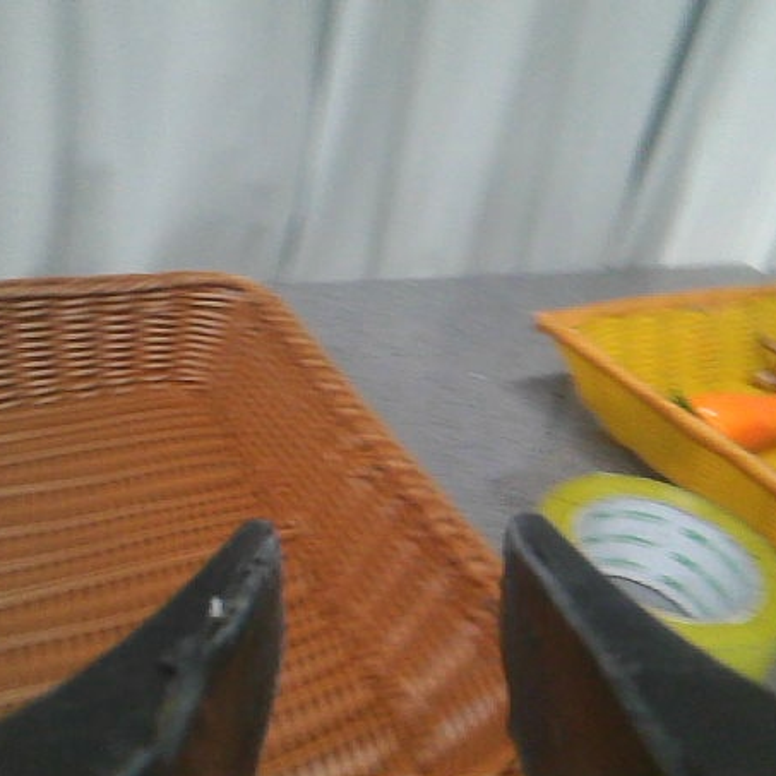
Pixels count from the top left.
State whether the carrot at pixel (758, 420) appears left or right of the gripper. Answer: right
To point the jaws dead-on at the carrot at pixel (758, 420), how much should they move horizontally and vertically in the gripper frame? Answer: 8.7 in to the right, 5.0 in down
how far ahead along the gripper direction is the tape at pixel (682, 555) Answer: 9.6 in
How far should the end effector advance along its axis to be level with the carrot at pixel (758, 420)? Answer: 14.1 in
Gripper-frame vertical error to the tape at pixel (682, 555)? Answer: 5.7 in down
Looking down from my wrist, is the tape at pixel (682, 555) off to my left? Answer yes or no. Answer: no
